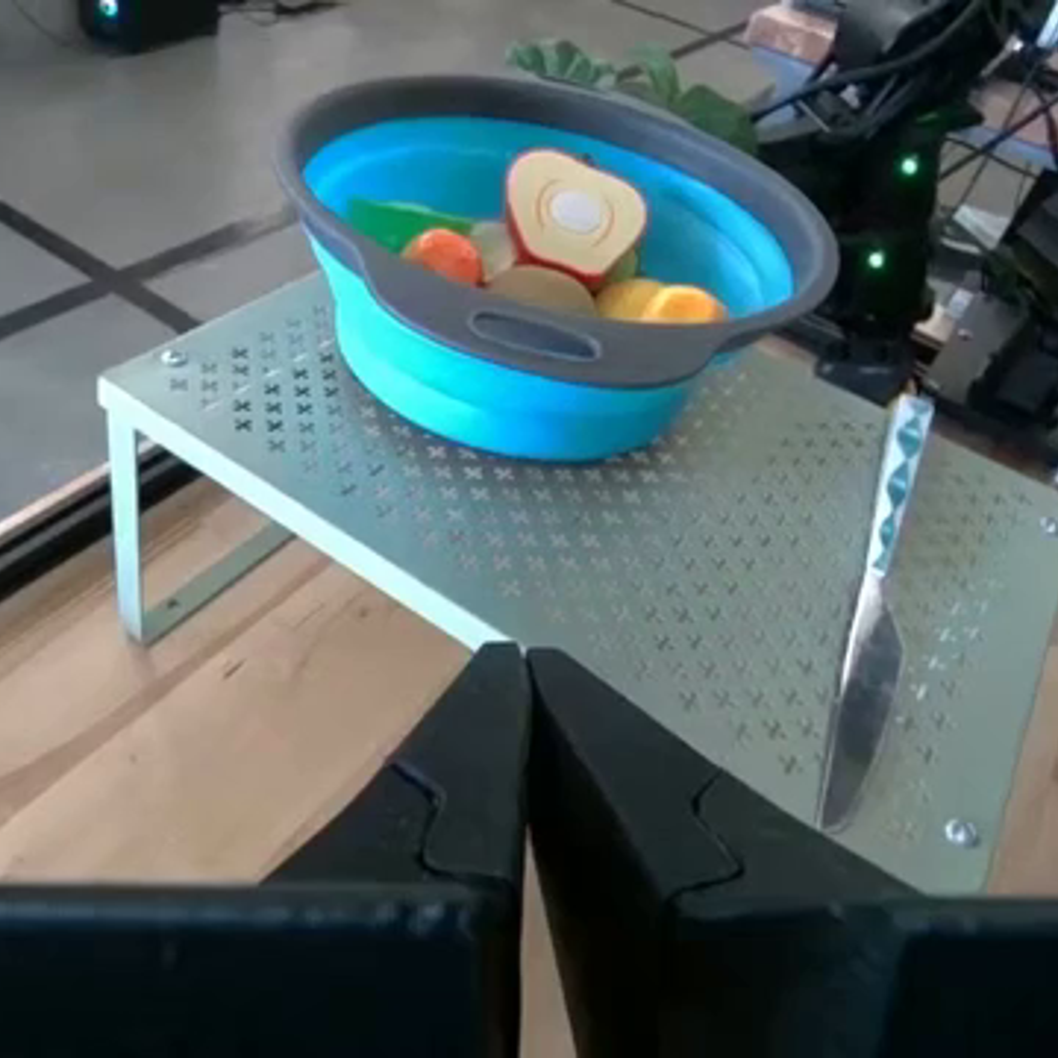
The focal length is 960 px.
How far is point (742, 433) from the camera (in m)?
0.380
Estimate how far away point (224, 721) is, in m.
0.425
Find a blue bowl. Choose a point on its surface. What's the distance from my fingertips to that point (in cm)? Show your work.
Where the fingertips would meet: at (517, 704), depth ≈ 11.0 cm
Blue bowl: at (562, 357), depth ≈ 25.1 cm
Ahead = object depth - fingertip depth = 25.1 - 11.0 = 14.1 cm
Right of the fingertips ≈ 2.5 cm
Down from the fingertips ≈ -6.7 cm
Total distance = √(ahead² + right² + down²) = √(14.1² + 2.5² + (-6.7)²) = 15.8 cm
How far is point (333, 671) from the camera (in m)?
0.453
